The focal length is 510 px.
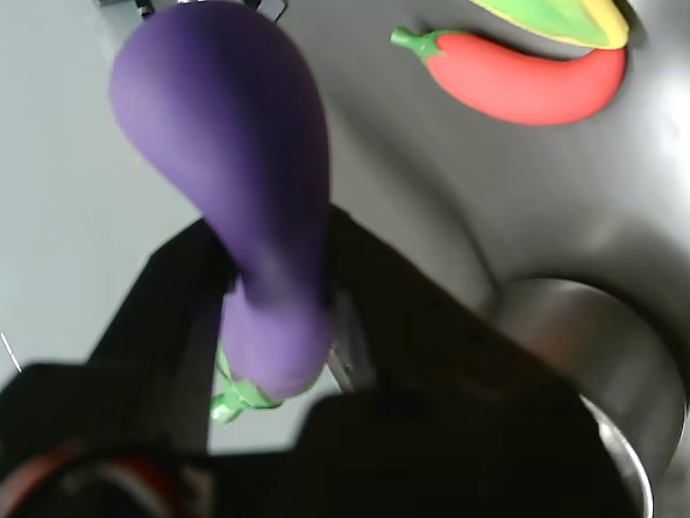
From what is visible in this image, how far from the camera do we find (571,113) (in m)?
0.226

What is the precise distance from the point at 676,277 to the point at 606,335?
6.0cm

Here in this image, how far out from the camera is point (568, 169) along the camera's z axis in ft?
0.879

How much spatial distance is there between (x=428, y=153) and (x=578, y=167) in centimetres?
11.8

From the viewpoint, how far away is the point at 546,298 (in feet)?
0.923

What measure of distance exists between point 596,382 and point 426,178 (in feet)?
0.651

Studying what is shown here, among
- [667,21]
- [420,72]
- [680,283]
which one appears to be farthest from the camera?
[420,72]

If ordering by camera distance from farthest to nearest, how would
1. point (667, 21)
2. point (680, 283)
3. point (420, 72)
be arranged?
1. point (420, 72)
2. point (680, 283)
3. point (667, 21)

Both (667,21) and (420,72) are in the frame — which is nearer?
(667,21)

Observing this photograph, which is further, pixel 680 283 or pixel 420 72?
pixel 420 72

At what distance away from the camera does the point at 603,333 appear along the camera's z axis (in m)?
0.242

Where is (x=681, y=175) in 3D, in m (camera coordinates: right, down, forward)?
(0.179, -0.044, 0.210)

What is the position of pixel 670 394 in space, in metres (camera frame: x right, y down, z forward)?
(0.193, 0.079, 0.231)

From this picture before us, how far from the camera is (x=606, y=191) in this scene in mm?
254

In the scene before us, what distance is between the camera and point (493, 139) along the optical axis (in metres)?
0.300

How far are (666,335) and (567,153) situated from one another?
0.433 feet

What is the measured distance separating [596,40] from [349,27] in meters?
0.202

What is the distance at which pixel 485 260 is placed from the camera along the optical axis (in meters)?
0.355

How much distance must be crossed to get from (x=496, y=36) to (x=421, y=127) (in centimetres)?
9.7

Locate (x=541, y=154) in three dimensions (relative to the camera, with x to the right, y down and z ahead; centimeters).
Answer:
(11.9, -6.3, 27.8)

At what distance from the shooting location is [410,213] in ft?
1.285

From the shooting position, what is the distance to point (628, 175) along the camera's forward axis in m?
0.237

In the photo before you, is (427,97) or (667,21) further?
(427,97)
